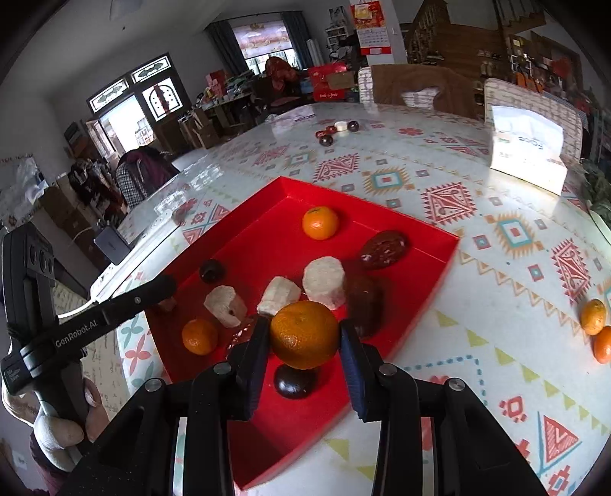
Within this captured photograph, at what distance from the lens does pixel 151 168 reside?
0.917 meters

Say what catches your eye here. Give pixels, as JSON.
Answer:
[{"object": "white tissue box", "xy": [529, 160]}]

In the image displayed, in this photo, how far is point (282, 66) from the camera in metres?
2.441

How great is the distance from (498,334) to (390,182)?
0.226 m

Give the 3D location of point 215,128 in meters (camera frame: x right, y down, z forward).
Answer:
(-1.586, -2.481, 3.595)

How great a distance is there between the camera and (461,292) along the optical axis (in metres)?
0.161

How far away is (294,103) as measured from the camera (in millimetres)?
2739

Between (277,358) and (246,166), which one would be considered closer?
(277,358)

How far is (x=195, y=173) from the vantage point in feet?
1.766

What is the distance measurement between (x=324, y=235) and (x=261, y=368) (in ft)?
0.518

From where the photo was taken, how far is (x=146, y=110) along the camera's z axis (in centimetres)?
311.9

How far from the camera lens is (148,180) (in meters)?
0.904

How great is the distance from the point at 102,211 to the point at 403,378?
10.728 ft

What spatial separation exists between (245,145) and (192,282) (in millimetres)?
473

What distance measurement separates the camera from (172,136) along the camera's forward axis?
3.692m

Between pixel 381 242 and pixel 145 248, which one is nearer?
pixel 381 242

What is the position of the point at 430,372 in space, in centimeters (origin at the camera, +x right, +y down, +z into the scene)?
(8.9, 7.5, 13.1)

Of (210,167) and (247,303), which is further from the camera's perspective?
(210,167)
